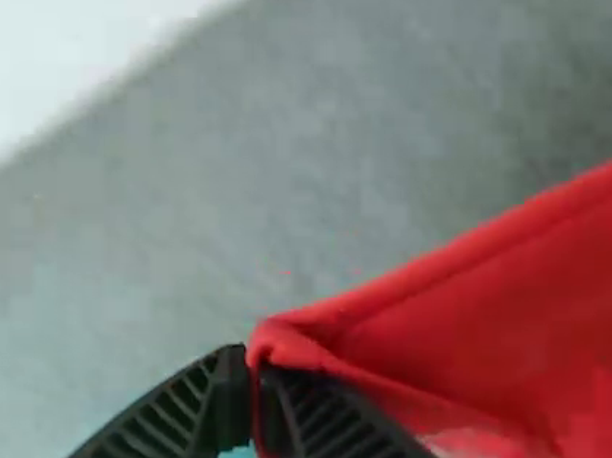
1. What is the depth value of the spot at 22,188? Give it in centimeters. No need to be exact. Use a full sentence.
Relative to the camera, the spot at 22,188 sits at a depth of 48 centimeters.
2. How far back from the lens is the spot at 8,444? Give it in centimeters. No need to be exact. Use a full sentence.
The depth of the spot at 8,444 is 42 centimeters.
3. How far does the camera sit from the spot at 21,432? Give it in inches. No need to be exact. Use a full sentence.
Measured from the camera, the spot at 21,432 is 16 inches away.
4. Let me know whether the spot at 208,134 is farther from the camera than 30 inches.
No
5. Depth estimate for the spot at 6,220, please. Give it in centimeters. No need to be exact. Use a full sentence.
From where the picture was taken, the spot at 6,220 is about 47 centimeters away.
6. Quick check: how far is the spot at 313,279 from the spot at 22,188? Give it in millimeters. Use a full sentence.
The real-world distance between the spot at 313,279 and the spot at 22,188 is approximately 244 millimeters.
